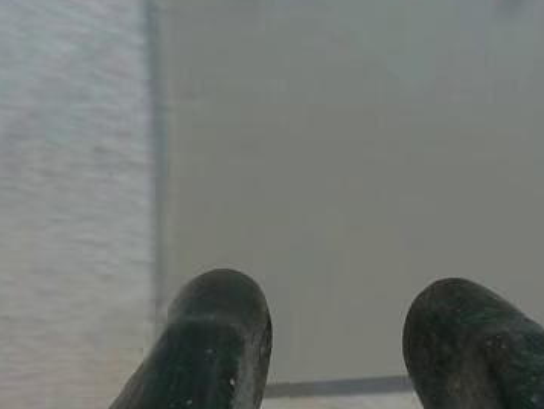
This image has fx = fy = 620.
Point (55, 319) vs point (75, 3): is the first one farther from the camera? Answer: Yes
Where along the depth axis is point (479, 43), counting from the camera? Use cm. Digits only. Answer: 14.9
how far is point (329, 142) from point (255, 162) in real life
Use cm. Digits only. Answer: 1.9
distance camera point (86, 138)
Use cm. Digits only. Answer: 14.4
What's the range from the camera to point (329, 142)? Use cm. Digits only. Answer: 15.2
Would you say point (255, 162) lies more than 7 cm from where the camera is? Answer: Yes
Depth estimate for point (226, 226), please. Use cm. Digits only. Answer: 15.6
